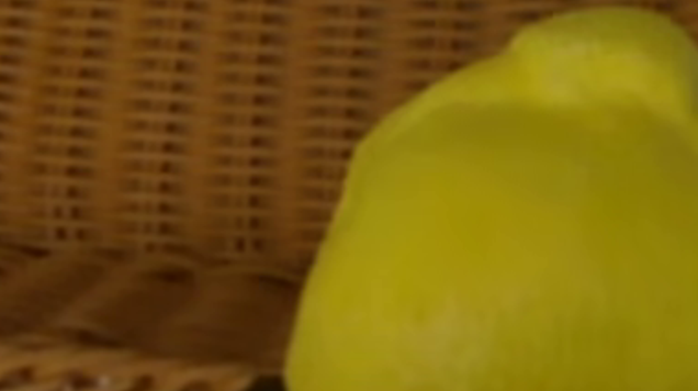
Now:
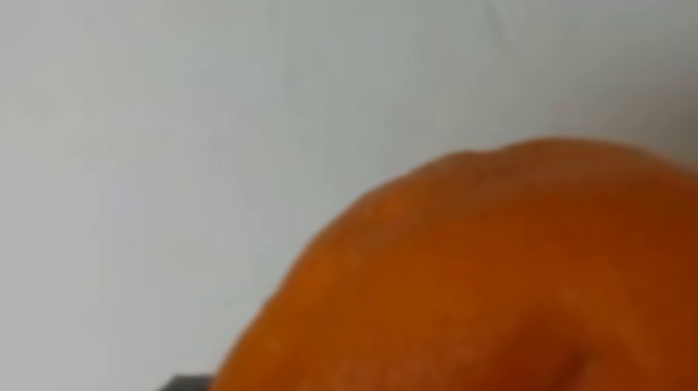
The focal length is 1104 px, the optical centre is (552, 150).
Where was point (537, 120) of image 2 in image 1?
out of view
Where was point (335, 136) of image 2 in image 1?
out of view
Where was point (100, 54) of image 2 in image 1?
out of view
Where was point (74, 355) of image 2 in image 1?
out of view
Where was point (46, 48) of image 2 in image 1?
out of view
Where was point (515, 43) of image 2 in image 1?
out of view
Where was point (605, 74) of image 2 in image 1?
out of view
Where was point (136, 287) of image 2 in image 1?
out of view
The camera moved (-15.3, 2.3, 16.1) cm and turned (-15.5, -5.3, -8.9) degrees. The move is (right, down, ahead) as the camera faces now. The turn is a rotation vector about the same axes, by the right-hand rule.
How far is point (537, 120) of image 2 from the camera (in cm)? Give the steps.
In image 1: out of view, so can't triangulate
Depth by eye ≈ 16.0 cm
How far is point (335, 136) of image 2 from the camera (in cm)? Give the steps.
In image 1: out of view, so can't triangulate
Depth by eye ≈ 16.7 cm
